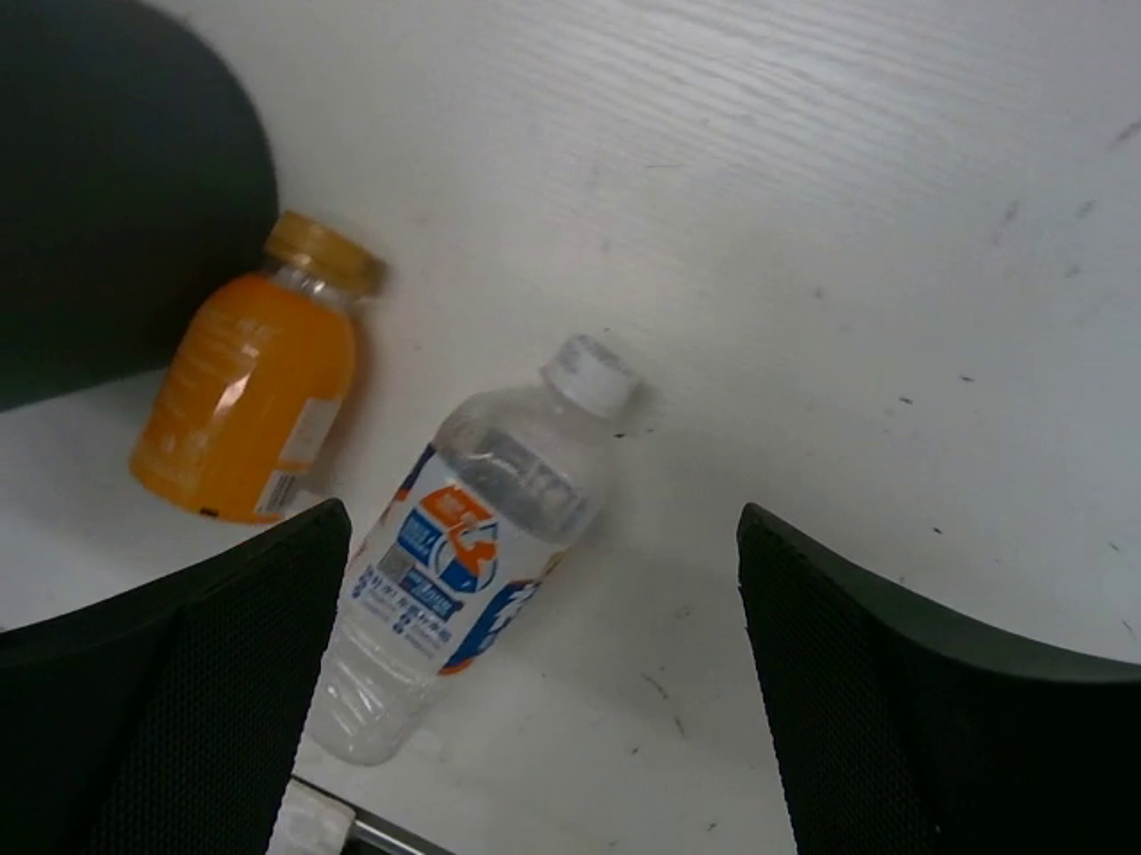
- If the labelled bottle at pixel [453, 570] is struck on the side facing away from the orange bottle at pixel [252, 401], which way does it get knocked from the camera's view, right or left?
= left
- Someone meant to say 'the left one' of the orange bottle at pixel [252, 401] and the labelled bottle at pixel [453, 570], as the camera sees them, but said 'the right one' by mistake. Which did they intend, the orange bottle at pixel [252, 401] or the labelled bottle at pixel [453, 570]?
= the orange bottle
